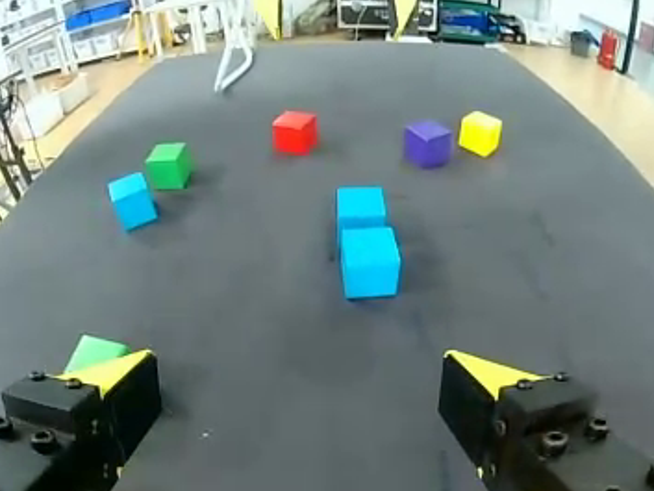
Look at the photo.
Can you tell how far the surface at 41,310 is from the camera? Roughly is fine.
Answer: Around 22 centimeters.
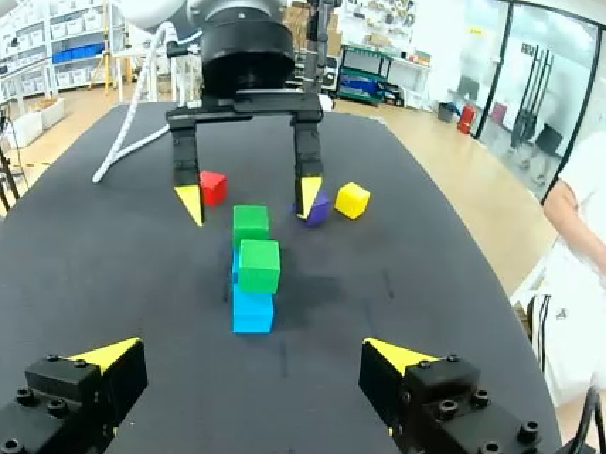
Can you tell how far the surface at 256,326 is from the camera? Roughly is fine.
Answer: Around 23 centimeters.
